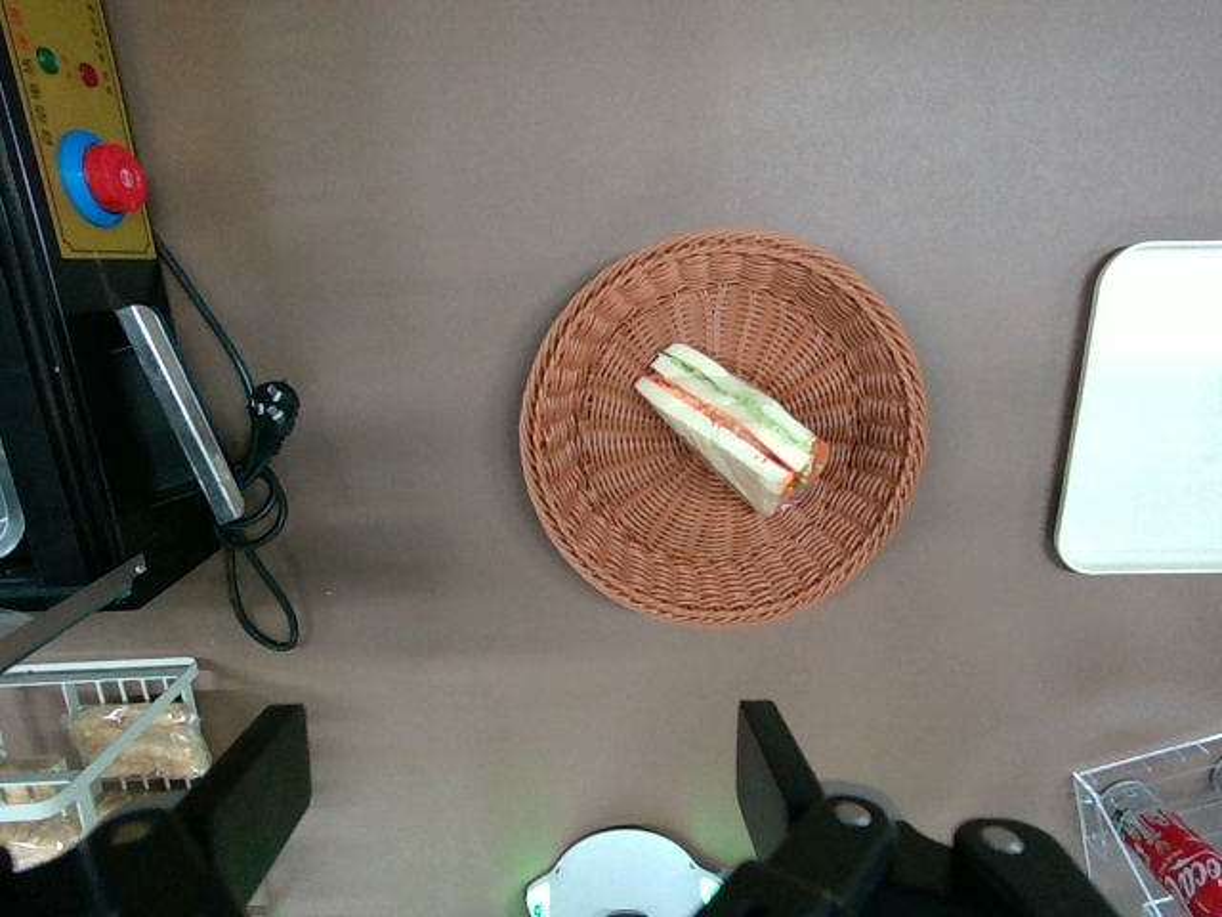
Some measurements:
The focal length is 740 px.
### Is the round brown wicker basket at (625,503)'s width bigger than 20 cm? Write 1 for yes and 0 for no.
1

